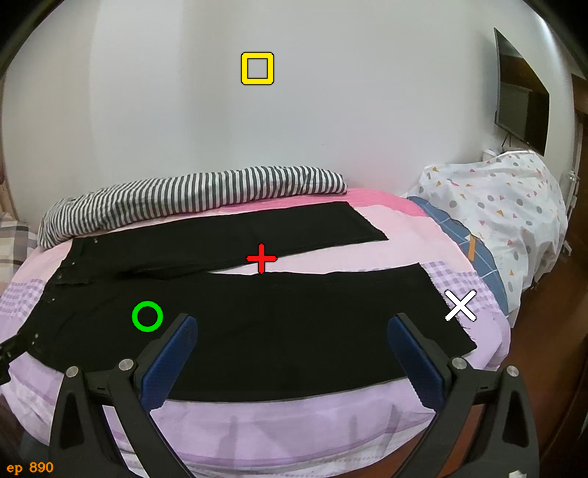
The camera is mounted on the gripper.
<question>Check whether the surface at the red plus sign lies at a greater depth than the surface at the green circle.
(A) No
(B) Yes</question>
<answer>(B) Yes</answer>
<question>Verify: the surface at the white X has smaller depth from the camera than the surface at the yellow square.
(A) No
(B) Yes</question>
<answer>(B) Yes</answer>
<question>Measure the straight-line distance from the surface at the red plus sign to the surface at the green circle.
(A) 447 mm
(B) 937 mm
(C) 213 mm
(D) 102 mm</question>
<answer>(C) 213 mm</answer>
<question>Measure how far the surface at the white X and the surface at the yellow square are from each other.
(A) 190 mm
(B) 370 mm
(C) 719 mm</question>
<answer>(C) 719 mm</answer>
